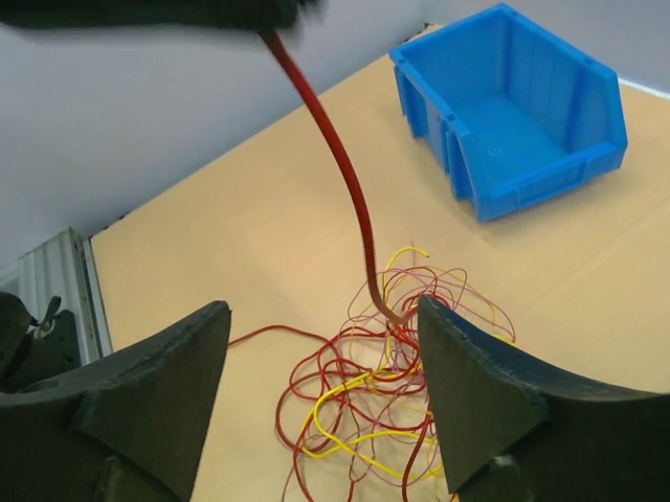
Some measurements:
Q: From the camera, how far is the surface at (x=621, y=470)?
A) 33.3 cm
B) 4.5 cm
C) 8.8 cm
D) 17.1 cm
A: B) 4.5 cm
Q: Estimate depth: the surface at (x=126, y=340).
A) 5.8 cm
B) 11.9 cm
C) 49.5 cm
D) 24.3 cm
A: C) 49.5 cm
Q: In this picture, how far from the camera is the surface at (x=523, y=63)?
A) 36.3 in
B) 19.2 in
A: B) 19.2 in
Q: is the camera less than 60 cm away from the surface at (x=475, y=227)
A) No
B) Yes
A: B) Yes
